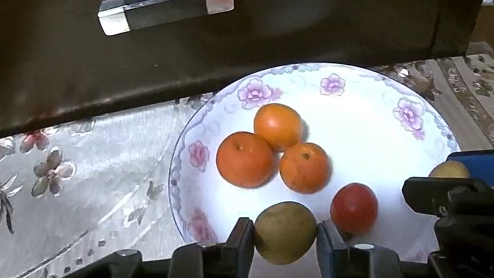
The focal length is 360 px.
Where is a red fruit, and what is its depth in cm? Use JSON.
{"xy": [353, 208], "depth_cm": 19.4}
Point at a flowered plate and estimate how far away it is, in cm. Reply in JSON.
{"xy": [410, 116], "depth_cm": 24.2}
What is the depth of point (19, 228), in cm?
20.9
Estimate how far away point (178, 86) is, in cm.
28.1
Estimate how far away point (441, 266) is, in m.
0.087
